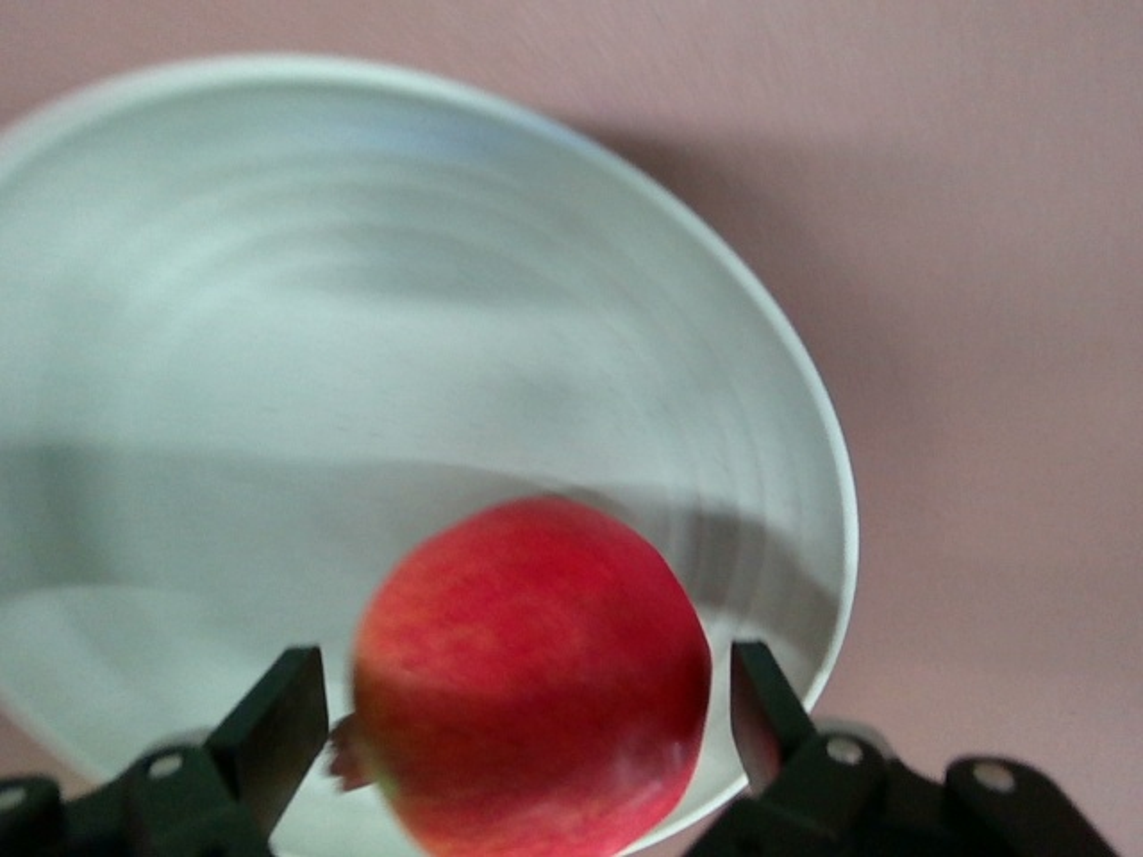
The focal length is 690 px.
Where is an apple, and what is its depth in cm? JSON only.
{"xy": [533, 677], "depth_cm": 12.5}
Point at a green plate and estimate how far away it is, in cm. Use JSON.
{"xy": [213, 320], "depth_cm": 16.3}
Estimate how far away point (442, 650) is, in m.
0.13
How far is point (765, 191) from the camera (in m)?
0.15
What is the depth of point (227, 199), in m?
0.15
